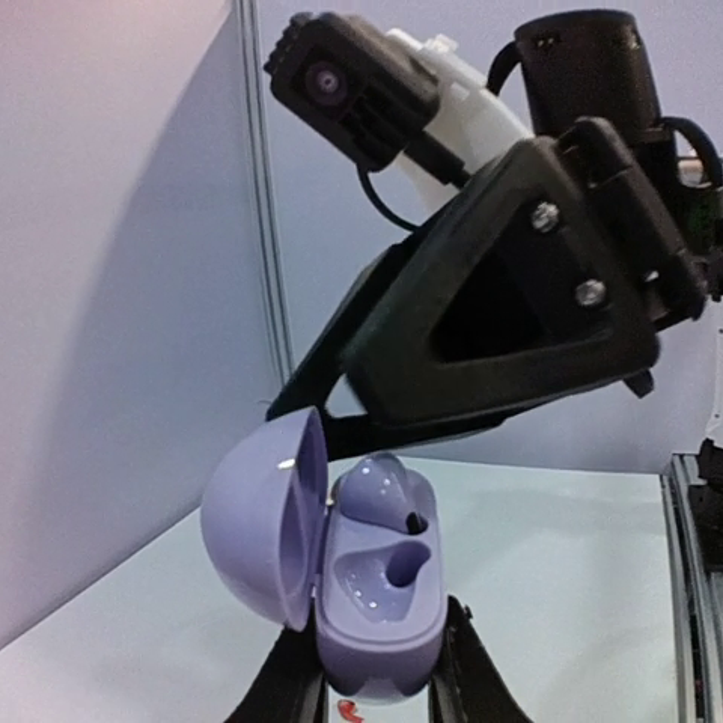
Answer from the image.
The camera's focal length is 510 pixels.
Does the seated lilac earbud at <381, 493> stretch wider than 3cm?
No.
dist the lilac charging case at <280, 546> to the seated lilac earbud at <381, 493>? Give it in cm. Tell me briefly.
2.7cm or so.
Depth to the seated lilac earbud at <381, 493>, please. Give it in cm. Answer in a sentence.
That's 8.8cm.
